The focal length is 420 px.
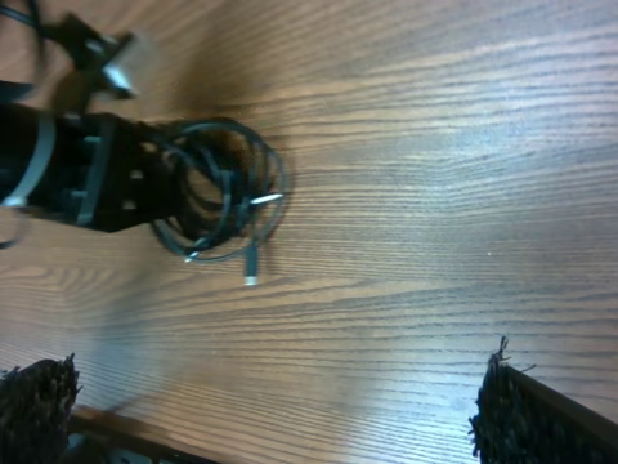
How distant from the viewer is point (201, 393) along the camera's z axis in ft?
1.437

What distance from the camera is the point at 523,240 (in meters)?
0.292

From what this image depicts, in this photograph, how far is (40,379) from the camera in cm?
7.8

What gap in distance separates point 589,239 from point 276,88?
25.6 cm

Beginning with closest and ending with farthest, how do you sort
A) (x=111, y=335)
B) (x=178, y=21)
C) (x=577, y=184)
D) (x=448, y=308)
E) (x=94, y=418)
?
(x=577, y=184), (x=448, y=308), (x=178, y=21), (x=111, y=335), (x=94, y=418)

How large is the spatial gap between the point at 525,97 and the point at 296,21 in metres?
0.184

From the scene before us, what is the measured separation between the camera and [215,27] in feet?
1.233

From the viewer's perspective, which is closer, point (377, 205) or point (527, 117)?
point (527, 117)

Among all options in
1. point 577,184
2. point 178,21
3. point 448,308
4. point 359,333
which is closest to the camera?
point 577,184

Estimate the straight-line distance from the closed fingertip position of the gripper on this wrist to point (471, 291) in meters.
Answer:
0.249

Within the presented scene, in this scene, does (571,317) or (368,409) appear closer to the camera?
(571,317)

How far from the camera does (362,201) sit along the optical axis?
337 mm

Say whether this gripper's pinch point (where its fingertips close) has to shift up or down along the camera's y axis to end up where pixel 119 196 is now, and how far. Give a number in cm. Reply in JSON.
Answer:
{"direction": "up", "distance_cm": 5.6}

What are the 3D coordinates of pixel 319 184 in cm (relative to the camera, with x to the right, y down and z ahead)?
(0.9, -3.9, 35.1)

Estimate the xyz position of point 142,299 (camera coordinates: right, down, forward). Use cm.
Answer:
(-18.8, 7.6, 45.9)

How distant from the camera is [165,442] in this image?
47.1 cm

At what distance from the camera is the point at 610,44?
0.853 feet

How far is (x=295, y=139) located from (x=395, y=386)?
21.9 centimetres

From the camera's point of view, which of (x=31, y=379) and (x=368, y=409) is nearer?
(x=31, y=379)

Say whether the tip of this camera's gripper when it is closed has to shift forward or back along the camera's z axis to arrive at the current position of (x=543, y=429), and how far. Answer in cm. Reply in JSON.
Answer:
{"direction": "back", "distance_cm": 1.8}

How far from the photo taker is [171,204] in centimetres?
31.2

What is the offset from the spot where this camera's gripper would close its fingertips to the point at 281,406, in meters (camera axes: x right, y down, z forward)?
(-0.020, 0.131, 0.300)

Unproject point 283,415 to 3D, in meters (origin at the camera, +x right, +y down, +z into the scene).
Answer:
(-0.024, 0.174, 0.395)

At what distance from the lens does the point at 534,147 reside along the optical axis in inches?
11.13

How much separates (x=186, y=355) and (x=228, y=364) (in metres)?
0.056

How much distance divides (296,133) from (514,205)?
0.175 m

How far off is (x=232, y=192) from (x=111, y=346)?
0.893 feet
